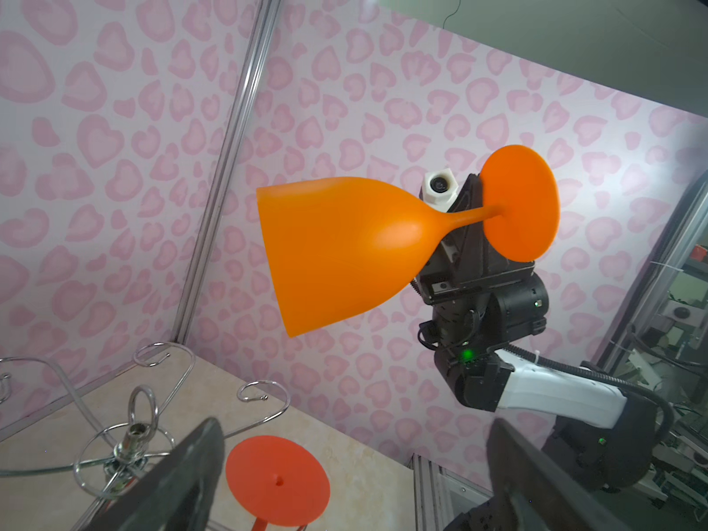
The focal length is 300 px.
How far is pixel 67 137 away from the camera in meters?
0.435

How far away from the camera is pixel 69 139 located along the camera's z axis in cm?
43.8

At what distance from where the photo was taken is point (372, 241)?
0.158m

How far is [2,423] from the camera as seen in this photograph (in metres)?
0.484

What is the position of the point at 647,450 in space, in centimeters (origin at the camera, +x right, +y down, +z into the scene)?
(35.7, 21.1, 36.4)

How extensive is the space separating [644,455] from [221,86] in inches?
37.13

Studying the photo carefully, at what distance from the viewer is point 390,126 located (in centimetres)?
72.4

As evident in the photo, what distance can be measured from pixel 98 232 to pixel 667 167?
114.0 centimetres

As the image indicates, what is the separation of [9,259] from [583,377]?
0.797 meters

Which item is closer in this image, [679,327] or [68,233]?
[68,233]

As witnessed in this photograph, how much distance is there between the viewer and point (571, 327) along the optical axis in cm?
71.2

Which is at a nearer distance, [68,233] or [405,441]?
[68,233]

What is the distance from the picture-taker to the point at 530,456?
0.073 metres

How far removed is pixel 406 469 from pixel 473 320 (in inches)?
23.88

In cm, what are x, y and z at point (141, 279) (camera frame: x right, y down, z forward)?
(-47.7, 3.1, 66.2)

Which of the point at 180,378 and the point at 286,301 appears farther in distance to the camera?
the point at 180,378

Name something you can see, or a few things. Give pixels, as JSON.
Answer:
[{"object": "held glass", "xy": [342, 248]}]

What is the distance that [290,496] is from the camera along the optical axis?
7.85 inches
